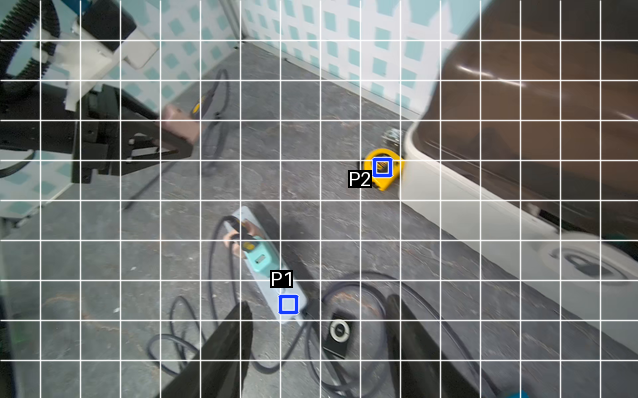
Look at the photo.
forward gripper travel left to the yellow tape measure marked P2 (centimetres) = 25.8
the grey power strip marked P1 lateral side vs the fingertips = left
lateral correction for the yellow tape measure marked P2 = right
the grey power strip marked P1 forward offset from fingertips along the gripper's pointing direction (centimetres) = 12.2
